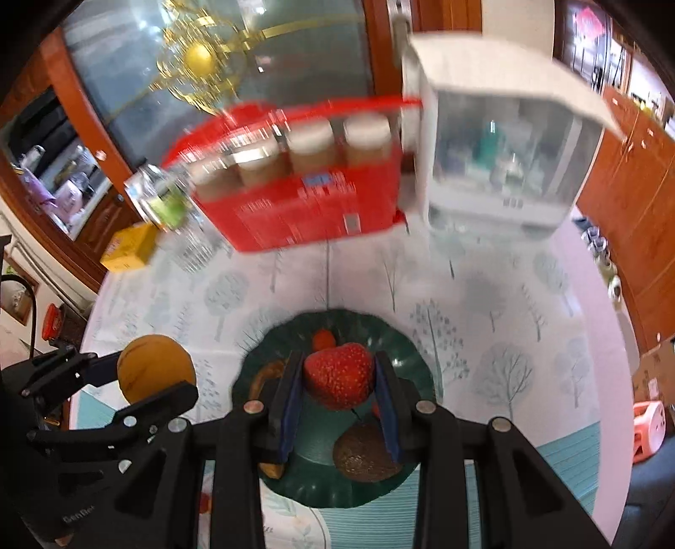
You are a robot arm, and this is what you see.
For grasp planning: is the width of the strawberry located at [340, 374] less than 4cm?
yes
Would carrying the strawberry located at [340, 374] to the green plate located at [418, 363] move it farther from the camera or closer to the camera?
farther
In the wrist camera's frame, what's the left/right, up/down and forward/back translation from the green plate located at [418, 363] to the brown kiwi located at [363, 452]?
left by 6.6cm; down by 6.8cm; back by 6.6cm
